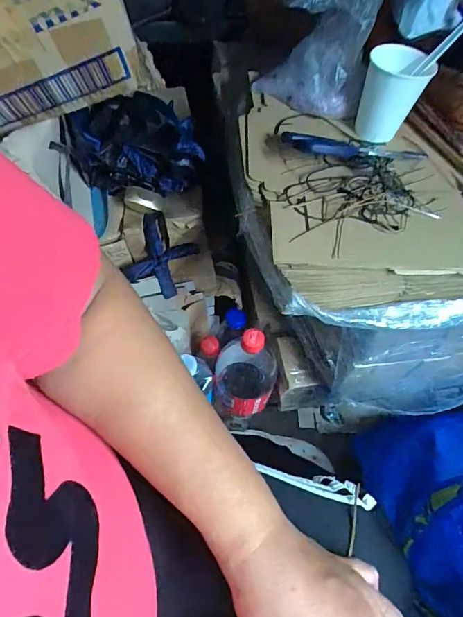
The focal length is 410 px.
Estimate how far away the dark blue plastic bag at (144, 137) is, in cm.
54.0
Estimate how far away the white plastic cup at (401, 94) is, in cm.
48.1
